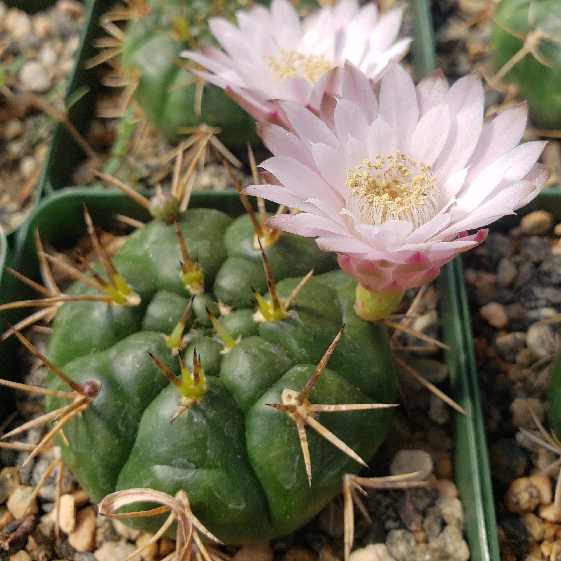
1. The spot at pixel (x=206, y=465) and the spot at pixel (x=10, y=317): distance, in cm? Round it. Digits only.
7
2. How far is the light colored pebble at pixel (x=412, y=463) from the pale pink cactus flower at pixel (x=399, y=175), in cm? Round it. Digits only.
6
3. Depth reading at the white petal at pixel (x=398, y=104), in cm? Round it. Digits only.
14
4. Distance between the spot at pixel (x=457, y=150) and the spot at pixel (x=331, y=390) please
Use cm. Round it. Digits only.
4
5. So how far away from us is the pale pink cactus flower at pixel (x=399, y=175) in this picture, in cm? Round it. Digits only.
14
